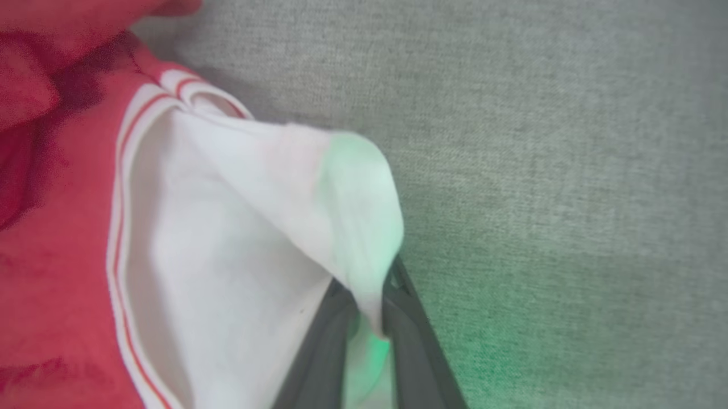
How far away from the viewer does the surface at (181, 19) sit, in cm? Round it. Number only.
12

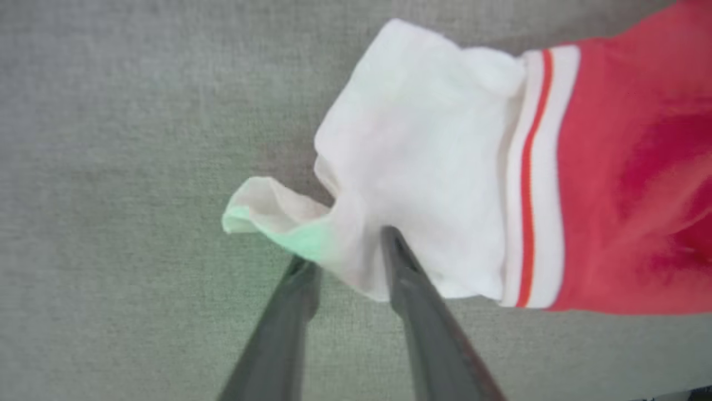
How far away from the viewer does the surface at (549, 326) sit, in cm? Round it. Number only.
15

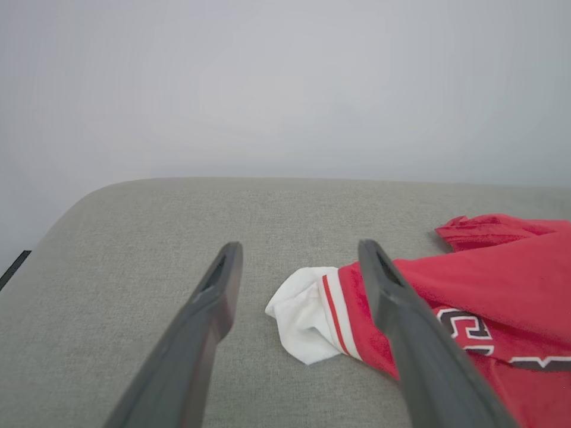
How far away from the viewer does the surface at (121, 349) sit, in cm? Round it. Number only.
24

